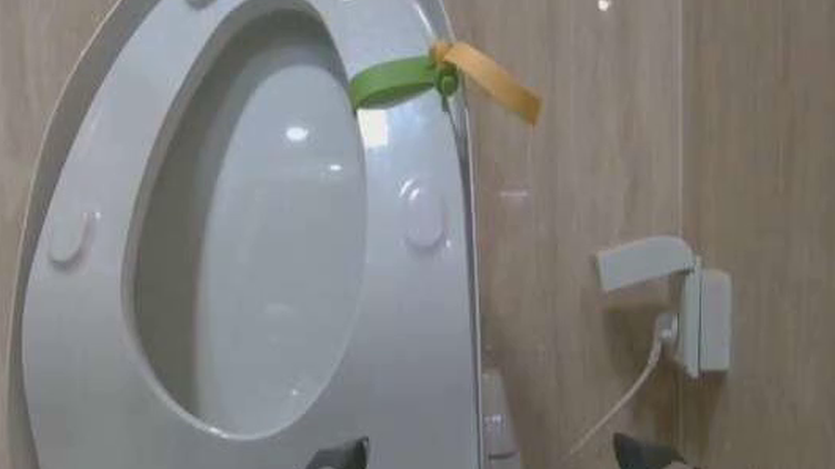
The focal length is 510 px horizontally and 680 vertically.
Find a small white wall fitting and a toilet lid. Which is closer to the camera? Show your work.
Small white wall fitting: pixel (656, 257), depth ≈ 62.9 cm
Toilet lid: pixel (246, 296), depth ≈ 48.1 cm
Comparison: 48.1 < 62.9
Answer: toilet lid
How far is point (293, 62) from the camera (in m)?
0.51
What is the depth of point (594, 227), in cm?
75.7
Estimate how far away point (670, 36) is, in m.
0.76
